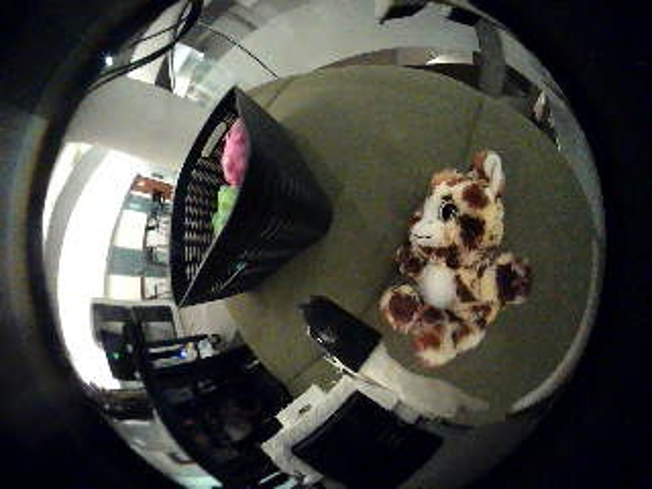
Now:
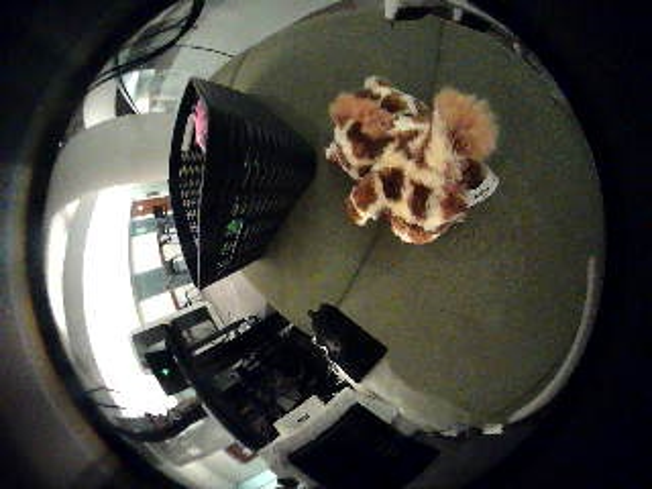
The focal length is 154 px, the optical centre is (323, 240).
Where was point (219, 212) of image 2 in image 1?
[226, 253]
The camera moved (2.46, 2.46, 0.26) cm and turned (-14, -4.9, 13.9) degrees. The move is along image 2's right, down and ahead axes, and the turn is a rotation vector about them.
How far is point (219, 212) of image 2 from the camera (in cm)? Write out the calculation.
In image 1: (226, 253)
Lens distortion: too large to triangulate
Estimated depth ≈ 11.9 cm
